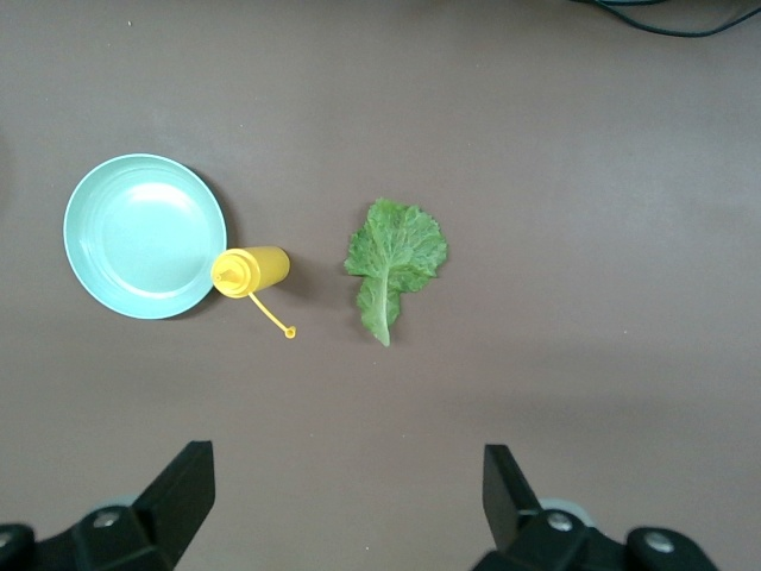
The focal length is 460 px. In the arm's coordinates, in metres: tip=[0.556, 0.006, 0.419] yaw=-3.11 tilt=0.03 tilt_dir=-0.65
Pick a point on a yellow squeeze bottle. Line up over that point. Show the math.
Yellow squeeze bottle: pixel (241, 270)
Where the gripper would land: (378, 305)
Offset right in the image ≈ -0.122 m
Offset up in the image ≈ 0.051 m
Image right, in the arm's axes = (cos(yaw), sin(yaw)) = (cos(-3.11), sin(-3.11)) = (-1.000, -0.032)
Image up, in the arm's axes = (-sin(yaw), cos(yaw)) = (0.032, -1.000)
Move = offset right × image right + offset up × image up = -0.122 × (-1.000, -0.032) + 0.051 × (0.032, -1.000) = (0.124, -0.047) m
Target = tip + move = (0.556, 0.006) + (0.124, -0.047) = (0.680, -0.041) m
Distance to move = √(0.124² + (-0.047)²) = 0.133 m
Lined up before the move (within 0.02 m)? 0.133 ≥ 0.02, so no
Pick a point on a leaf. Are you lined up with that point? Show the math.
Leaf: pixel (397, 250)
Where the gripper would land: (378, 305)
Offset right in the image ≈ 0.024 m
Offset up in the image ≈ 0.065 m
Image right, in the arm's axes = (cos(yaw), sin(yaw)) = (cos(-3.11), sin(-3.11)) = (-1.000, -0.032)
Image up, in the arm's axes = (-sin(yaw), cos(yaw)) = (0.032, -1.000)
Move = offset right × image right + offset up × image up = 0.024 × (-1.000, -0.032) + 0.065 × (0.032, -1.000) = (-0.022, -0.066) m
Target = tip + move = (0.556, 0.006) + (-0.022, -0.066) = (0.534, -0.060) m
Distance to move = √((-0.022)² + (-0.066)²) = 0.070 m
Lined up (within 0.02 m)? 0.070 ≥ 0.02, so no
